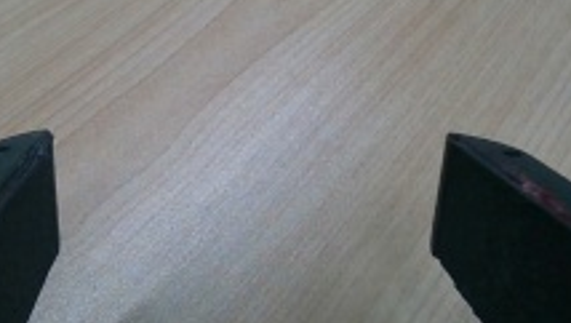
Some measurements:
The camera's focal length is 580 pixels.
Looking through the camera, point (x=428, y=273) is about 5 in away.
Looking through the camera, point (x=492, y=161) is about 4 in away.
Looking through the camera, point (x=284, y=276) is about 5 in away.
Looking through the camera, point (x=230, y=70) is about 6 in away.
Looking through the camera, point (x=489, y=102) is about 6 in away.
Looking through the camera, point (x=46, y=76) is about 6 in away.
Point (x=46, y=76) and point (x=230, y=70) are 2 in apart.
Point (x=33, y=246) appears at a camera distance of 3 in.
